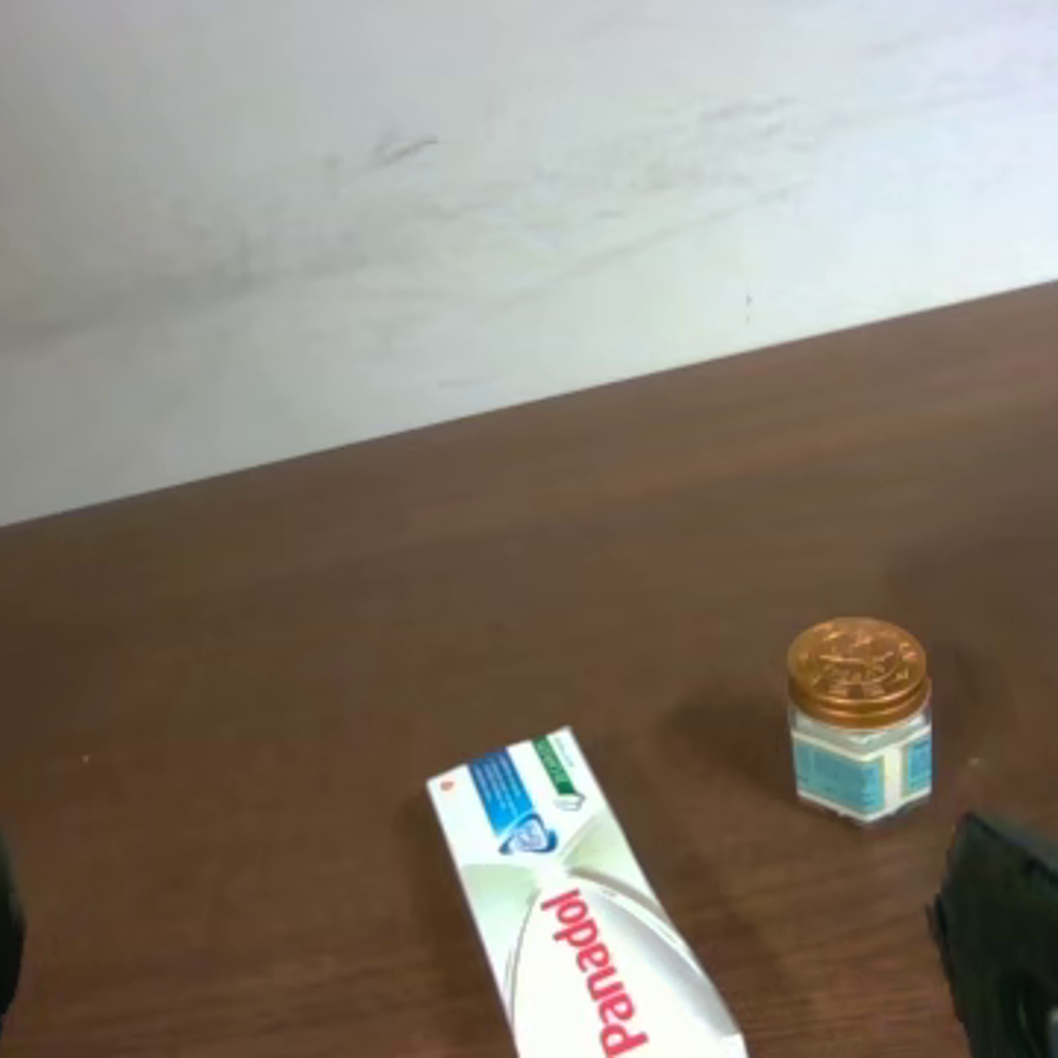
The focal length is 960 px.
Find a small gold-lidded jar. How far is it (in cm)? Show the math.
Pixel: (853, 659)
Opposite edges: (859, 618), (859, 821)
Apparent size = 821 - 618 = 203 px
Actual size: about 6.1 cm
Depth = focal length * actual size / apparent size = 960 * 6.1 / 203 = 28.8 cm
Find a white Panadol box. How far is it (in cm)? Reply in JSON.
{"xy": [606, 988], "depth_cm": 23.4}
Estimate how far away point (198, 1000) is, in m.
0.296
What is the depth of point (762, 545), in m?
0.432
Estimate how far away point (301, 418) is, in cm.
64.1
